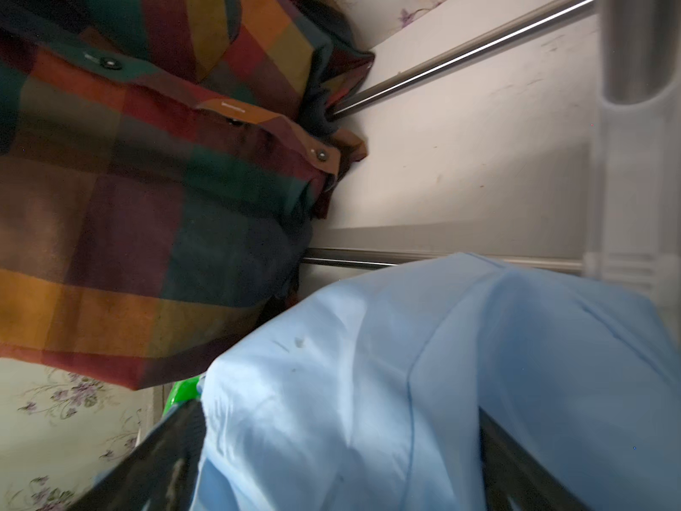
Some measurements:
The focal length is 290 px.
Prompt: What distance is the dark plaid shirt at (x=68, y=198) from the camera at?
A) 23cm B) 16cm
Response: B

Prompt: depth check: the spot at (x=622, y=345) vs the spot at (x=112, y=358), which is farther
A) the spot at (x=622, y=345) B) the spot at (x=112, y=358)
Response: B

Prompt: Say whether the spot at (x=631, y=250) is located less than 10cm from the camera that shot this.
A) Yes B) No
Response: B

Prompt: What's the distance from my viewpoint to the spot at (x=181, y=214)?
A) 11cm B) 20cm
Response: B

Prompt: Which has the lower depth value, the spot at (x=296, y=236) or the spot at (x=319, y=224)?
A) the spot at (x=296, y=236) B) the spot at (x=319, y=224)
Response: A

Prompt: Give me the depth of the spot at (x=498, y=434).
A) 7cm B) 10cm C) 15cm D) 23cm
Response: A

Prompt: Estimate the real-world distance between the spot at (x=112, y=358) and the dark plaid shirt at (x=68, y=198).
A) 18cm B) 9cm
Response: B

